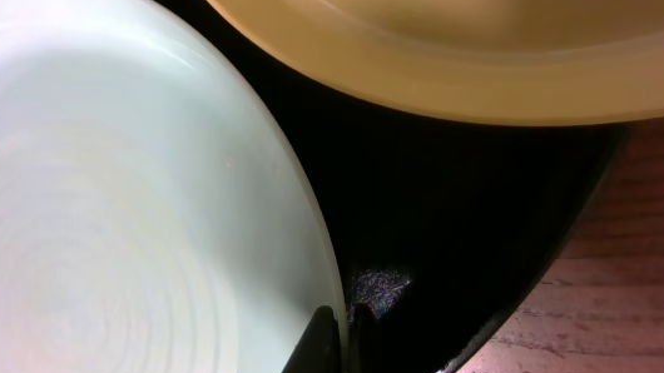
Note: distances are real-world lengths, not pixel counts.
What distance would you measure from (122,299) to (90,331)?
0.017 metres

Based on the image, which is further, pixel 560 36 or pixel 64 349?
pixel 64 349

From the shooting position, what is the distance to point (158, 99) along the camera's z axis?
117mm

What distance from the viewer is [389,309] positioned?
11.3 centimetres

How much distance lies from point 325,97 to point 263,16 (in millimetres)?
28

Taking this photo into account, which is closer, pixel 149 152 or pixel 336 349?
pixel 336 349

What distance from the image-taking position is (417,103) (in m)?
0.073

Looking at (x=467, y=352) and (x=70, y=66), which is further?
(x=70, y=66)

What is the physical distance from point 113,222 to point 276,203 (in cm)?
5.5

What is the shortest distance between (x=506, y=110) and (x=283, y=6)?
54mm

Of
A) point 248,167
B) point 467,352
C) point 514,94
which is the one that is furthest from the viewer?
point 248,167

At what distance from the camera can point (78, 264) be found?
12.9 cm

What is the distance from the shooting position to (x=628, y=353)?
0.104m

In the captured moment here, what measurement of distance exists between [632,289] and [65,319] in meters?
0.167

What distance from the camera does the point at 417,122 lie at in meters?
0.104

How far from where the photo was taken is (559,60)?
0.243ft

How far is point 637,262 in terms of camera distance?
100mm

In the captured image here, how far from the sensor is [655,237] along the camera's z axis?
3.84 inches

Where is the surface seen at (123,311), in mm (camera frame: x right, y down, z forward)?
(-65, 39, 127)

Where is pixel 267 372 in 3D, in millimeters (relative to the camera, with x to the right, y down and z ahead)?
(-19, 54, 117)

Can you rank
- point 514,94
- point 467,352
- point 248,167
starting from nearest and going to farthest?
point 514,94
point 467,352
point 248,167

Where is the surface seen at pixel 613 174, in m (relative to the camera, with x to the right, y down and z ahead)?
(0.069, -0.003, 0.098)
